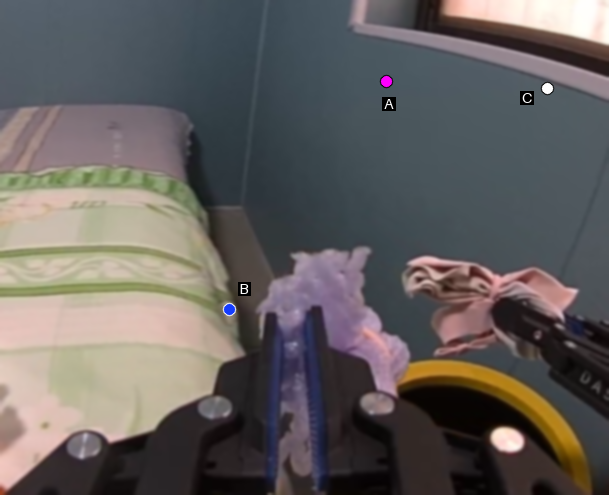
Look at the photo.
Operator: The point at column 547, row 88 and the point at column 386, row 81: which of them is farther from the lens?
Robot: point at column 386, row 81
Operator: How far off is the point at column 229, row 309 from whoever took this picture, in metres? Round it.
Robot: 0.62
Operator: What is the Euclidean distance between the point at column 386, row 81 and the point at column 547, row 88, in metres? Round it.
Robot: 0.38
